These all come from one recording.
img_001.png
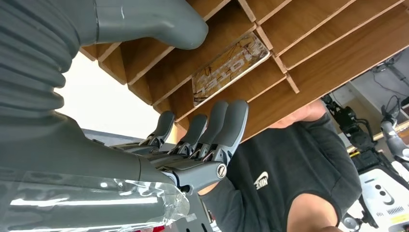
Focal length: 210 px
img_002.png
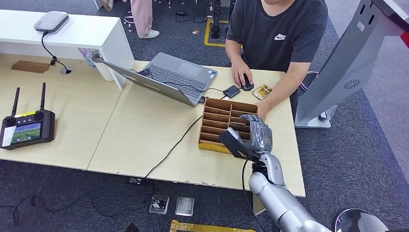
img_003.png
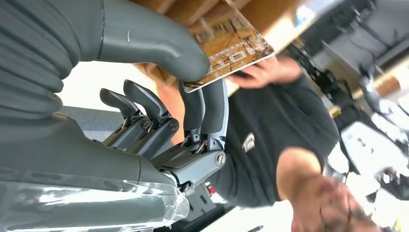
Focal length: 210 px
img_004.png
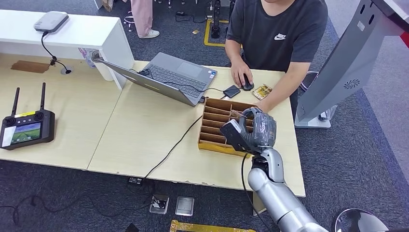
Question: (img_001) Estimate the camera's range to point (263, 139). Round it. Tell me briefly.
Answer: It's roughly 0.68 m from the lens.

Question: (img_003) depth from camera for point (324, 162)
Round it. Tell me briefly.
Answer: That's 0.63 m.

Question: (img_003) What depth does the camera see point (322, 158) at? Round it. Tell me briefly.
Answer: 0.63 m from the camera.

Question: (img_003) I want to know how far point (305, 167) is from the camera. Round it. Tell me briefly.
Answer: Depth: 0.58 m.

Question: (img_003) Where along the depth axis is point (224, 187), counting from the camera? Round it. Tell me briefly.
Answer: It's roughly 0.60 m from the lens.

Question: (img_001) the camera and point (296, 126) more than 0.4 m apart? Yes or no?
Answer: Yes.

